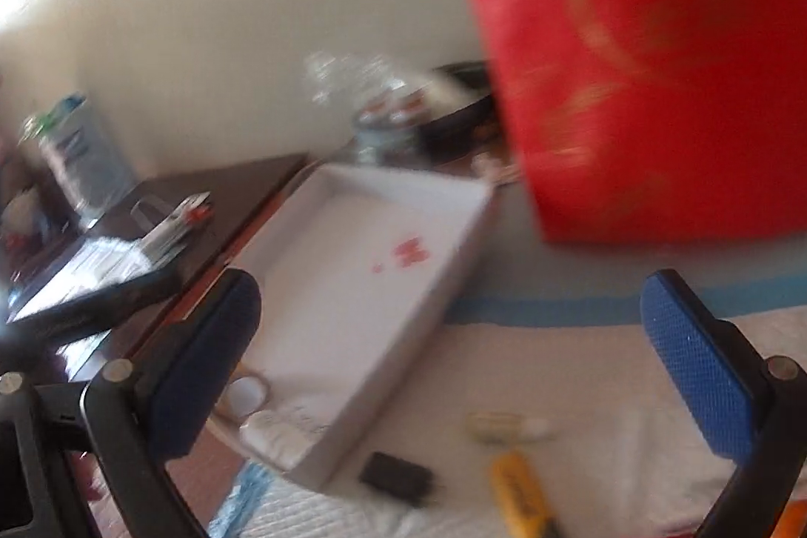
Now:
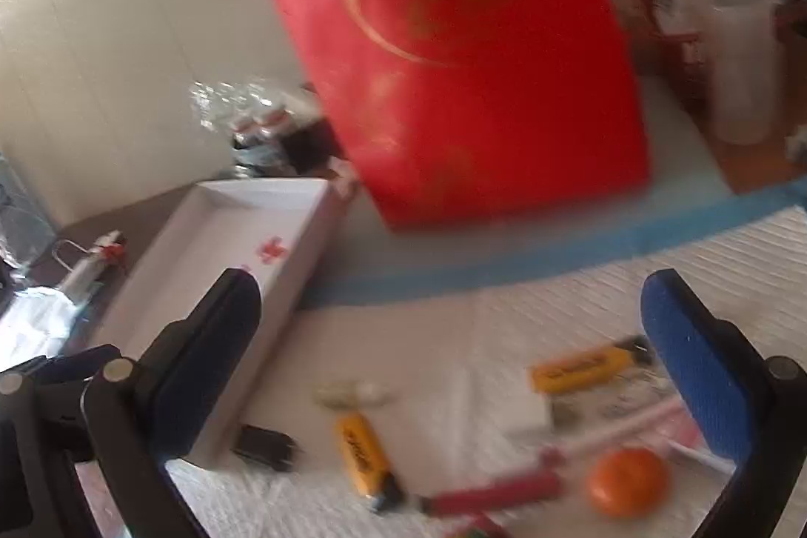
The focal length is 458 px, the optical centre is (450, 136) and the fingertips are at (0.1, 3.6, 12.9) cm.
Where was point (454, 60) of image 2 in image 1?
[679, 78]
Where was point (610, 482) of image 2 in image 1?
[783, 534]
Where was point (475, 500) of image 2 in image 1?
out of view
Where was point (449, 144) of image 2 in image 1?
[649, 166]
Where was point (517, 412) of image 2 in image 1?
[691, 460]
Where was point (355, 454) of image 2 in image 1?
[514, 496]
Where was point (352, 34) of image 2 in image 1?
[566, 32]
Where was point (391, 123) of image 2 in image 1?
[590, 135]
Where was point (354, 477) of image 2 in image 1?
[507, 520]
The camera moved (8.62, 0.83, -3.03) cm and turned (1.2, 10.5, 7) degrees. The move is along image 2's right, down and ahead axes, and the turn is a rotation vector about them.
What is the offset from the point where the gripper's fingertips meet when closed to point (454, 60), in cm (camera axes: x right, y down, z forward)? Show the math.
Match in image 1: (679, 78)
Lens distortion: too large to triangulate
Estimated depth ≈ 31.2 cm
Right of the camera = (x - centre x) * depth / focal length = (454 - 450) * 31.2 / 458 = 0.3 cm
Down from the camera = (y - centre y) * depth / focal length = (60 - 136) * 31.2 / 458 = -5.2 cm
Offset = (right, down, depth) - fingertips = (0.3, -5.2, 31.2) - (0.1, 3.6, 12.9) = (0.2, -8.8, 18.3) cm
Would closing now pinch that exact spot? no
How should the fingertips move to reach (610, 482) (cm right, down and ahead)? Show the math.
Match in image 1: (783, 534)
Lens distortion: too large to triangulate
Estimated depth ≈ 16.4 cm
Right of the camera ≈ 7.7 cm
Down from the camera ≈ 16.7 cm
Offset = (right, down, depth) - fingertips = (7.7, 16.7, 16.4) - (0.1, 3.6, 12.9) = (7.6, 13.1, 3.5) cm
Would closing now pinch that exact spot? no
